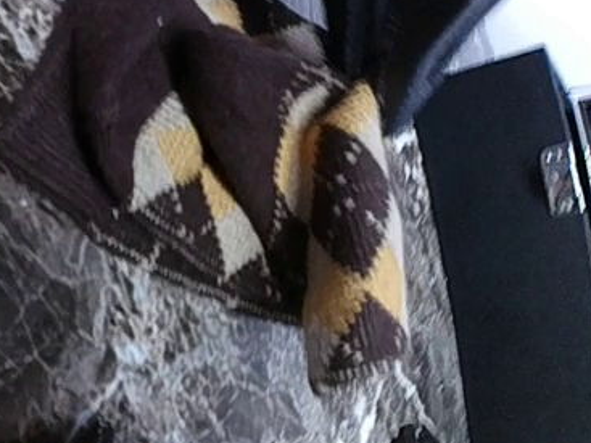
between pixel (57, 87) and pixel (474, 78) which is further from camera
Tell me briefly. I'd go with pixel (474, 78).
Is it pixel (508, 195) or the tan-brown sock seen at (231, 149) that's farther from the camera? Tell me briefly. Pixel (508, 195) is further.
How far does pixel (49, 137) lie from the point of view of this shot? No need to be exact. Tell me briefly. I'd estimate 0.10 m.
pixel (185, 401) further from lens than pixel (454, 355) no
What's the depth of pixel (165, 284) in this frame? No need to be exact. Tell me briefly. Approximately 0.12 m.
how far apart pixel (49, 137) and the tan-brown sock seen at (231, 149)
No need to be exact. Tell me briefly. approx 0.04 m
